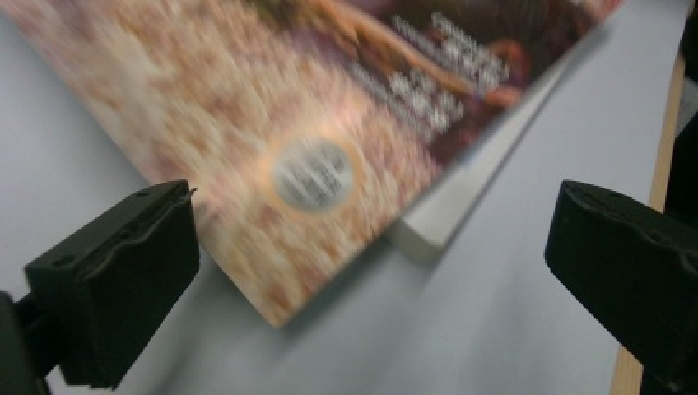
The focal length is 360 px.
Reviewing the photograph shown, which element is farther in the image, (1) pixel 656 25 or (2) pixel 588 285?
(1) pixel 656 25

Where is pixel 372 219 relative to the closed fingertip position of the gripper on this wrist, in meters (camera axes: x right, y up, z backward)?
(-0.002, 0.000, 0.001)

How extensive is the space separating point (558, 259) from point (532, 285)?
0.185 ft

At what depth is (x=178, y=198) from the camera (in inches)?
3.17

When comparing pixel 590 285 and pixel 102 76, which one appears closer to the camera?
pixel 590 285

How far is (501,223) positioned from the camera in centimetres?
14.1

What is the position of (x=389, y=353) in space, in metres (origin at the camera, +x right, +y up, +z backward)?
(0.013, -0.049, -0.112)

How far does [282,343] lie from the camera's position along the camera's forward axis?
0.354 ft

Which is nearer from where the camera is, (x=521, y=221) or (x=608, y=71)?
(x=521, y=221)

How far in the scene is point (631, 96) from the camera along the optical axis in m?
0.197

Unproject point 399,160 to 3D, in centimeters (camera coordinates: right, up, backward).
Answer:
(1.7, 1.3, -12.3)

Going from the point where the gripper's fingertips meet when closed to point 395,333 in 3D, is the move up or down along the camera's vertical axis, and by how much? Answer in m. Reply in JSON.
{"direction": "down", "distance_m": 0.037}

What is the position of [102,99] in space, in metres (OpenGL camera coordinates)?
(-0.082, 0.033, -0.118)

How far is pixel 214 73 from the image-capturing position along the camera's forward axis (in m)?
0.126

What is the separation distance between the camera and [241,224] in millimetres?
107

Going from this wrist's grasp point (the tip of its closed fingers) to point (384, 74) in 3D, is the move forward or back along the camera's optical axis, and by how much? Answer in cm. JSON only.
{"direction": "forward", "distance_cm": 2.2}

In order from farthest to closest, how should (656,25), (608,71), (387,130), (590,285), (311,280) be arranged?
(656,25) → (608,71) → (387,130) → (311,280) → (590,285)

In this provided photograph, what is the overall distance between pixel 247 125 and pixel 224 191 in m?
0.024

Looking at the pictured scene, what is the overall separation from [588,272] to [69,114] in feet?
0.543

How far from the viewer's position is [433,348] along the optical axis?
0.379 feet

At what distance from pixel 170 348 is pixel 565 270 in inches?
4.18

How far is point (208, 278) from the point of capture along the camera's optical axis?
0.112 metres

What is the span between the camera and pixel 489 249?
134mm

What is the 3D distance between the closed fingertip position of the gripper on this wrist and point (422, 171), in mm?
24

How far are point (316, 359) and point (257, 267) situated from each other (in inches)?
1.32

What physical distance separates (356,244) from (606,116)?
16.4cm

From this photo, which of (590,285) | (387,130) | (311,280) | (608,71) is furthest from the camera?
(608,71)
